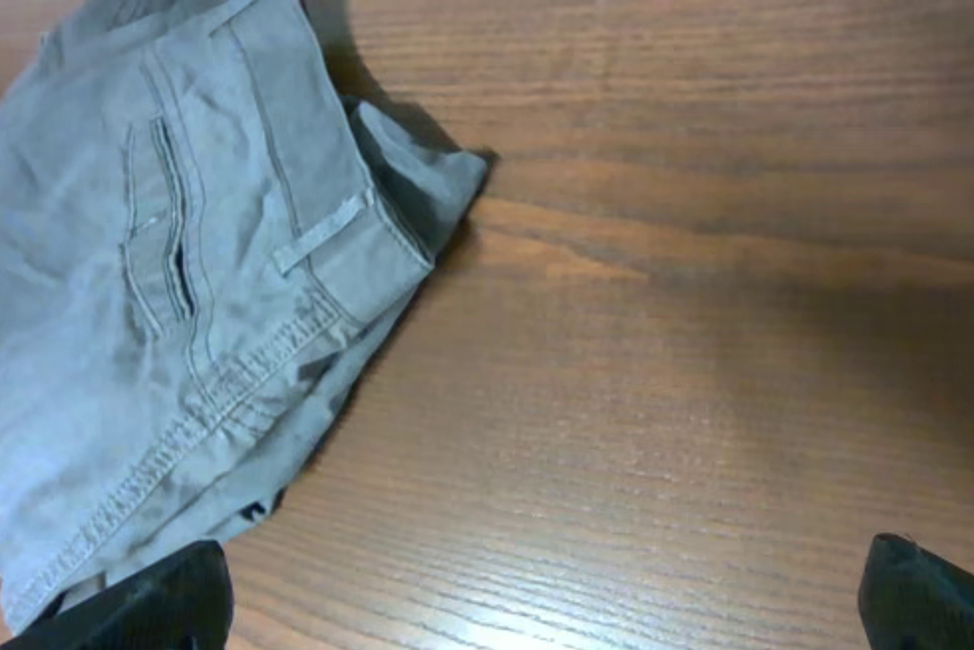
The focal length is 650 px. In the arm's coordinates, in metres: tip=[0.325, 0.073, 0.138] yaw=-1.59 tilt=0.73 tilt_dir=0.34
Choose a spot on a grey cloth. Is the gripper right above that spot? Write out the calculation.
Grey cloth: at (181, 219)
Spot straight below the gripper: (667, 546)
Error right in the picture: about -0.217 m
Error up in the picture: about 0.145 m
Picture right, in the arm's axes = (cos(yaw), sin(yaw)) = (cos(-1.59), sin(-1.59)) = (-0.019, -1.000)
Picture up, in the arm's axes = (-sin(yaw), cos(yaw)) = (1.000, -0.019)
Move = error right * picture right + error up * picture up = -0.217 * (-0.019, -1.000) + 0.145 * (1.000, -0.019) = (0.149, 0.214) m
Goal = tip + move = (0.325, 0.073) + (0.149, 0.214) = (0.474, 0.287) m
Length of the move = sqrt(0.149^2 + 0.214^2) = 0.261 m
Lined up (within 0.02 m)? 0.261 >= 0.02, so no
